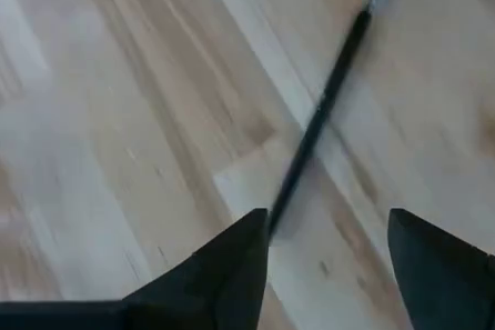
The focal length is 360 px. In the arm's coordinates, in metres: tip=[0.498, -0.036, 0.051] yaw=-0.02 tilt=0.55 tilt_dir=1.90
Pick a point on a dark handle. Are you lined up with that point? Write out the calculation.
Dark handle: at (342, 66)
Spot straight below the gripper: (346, 228)
Gap right in the image ~ 0.001 m
Gap up in the image ~ 0.066 m
Image right, in the arm's axes = (cos(yaw), sin(yaw)) = (cos(-0.02), sin(-0.02)) = (1.000, -0.020)
Image up, in the arm's axes = (-sin(yaw), cos(yaw)) = (0.020, 1.000)
Move = gap right * image right + gap up * image up = 0.001 * (1.000, -0.020) + 0.066 * (0.020, 1.000) = (0.002, 0.066) m
New position = tip + move = (0.498, -0.036) + (0.002, 0.066) = (0.500, 0.030) m
Distance to move = sqrt(0.002**2 + 0.066**2) = 0.066 m
Lined up (within 0.02 m)? 0.066 >= 0.02, so no
